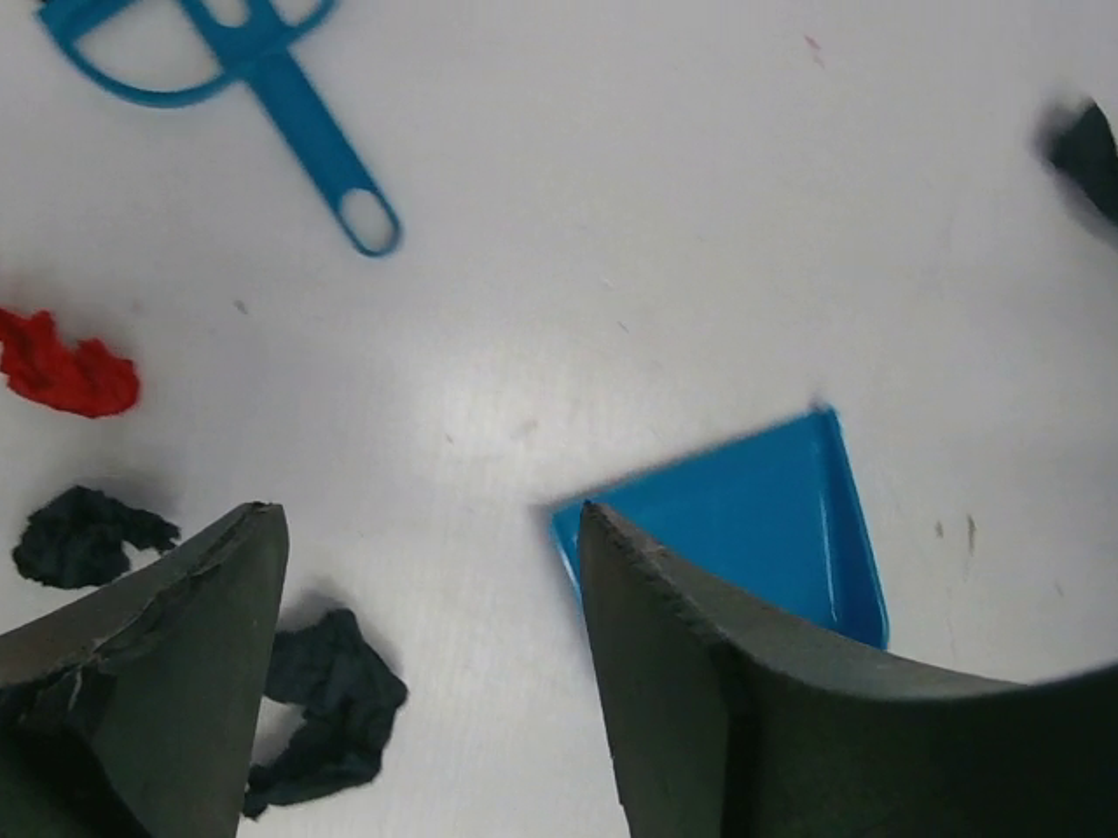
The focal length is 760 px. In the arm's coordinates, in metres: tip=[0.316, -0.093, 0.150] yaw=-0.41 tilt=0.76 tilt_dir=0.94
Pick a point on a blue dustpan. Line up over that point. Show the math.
Blue dustpan: at (748, 507)
Going straight down, the gripper lands at: (378, 429)
Offset right in the image ≈ 0.148 m
Offset up in the image ≈ -0.035 m
Image right, in the arm's axes = (cos(yaw), sin(yaw)) = (cos(-0.41), sin(-0.41)) = (0.917, -0.399)
Image up, in the arm's axes = (-sin(yaw), cos(yaw)) = (0.399, 0.917)
Move = offset right * image right + offset up * image up = 0.148 * (0.917, -0.399) + (-0.035) * (0.399, 0.917) = (0.122, -0.091) m
New position = tip + move = (0.316, -0.093) + (0.122, -0.091) = (0.438, -0.184) m
Length of the move = sqrt(0.122^2 + (-0.091)^2) = 0.152 m
Already lined up (within 0.02 m)? 0.152 >= 0.02, so no
